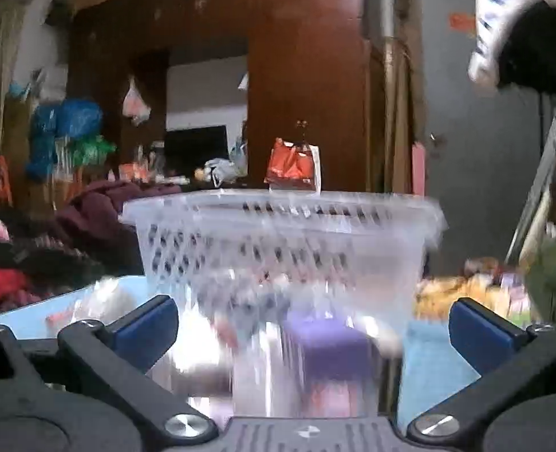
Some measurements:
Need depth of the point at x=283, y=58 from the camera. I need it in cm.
260.3 centimeters.
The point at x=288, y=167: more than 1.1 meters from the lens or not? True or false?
True.
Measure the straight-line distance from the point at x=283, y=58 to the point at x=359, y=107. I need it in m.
0.613 meters.
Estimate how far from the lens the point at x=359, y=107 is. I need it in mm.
2457 millimeters.
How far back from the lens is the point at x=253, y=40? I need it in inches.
104.9 inches.
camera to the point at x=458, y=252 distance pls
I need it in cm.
262.9 centimeters.
